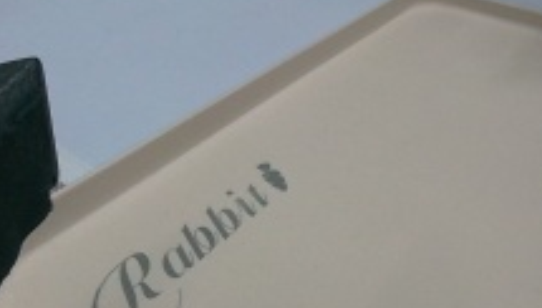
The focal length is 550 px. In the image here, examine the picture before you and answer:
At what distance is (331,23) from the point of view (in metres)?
0.392

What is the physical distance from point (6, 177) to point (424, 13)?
37.1 centimetres

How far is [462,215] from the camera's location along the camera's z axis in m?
0.228

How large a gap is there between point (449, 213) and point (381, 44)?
16.0 centimetres

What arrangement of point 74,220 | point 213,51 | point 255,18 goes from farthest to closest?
1. point 255,18
2. point 213,51
3. point 74,220

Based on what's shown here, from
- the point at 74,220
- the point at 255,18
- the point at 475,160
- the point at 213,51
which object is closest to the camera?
the point at 74,220

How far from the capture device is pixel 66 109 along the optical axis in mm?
286

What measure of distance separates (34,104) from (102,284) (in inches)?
4.87

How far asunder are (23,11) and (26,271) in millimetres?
260

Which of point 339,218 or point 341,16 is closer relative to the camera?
point 339,218

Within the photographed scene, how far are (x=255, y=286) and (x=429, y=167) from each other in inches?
4.14

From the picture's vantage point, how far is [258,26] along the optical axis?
0.385 m

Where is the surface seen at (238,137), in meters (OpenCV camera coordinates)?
(-0.016, -0.008, 0.265)

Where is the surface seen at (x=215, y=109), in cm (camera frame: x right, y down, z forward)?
(-2.7, -2.2, 26.5)

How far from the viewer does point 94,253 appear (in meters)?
0.202

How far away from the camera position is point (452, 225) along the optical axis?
0.224 meters

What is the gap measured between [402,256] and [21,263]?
137mm

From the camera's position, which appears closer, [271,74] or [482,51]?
[271,74]

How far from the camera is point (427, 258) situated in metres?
0.209

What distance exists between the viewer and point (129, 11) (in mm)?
397

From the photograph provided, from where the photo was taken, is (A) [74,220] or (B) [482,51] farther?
(B) [482,51]

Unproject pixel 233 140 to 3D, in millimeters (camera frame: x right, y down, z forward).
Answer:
(-18, -7, 263)

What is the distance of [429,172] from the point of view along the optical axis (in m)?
0.251
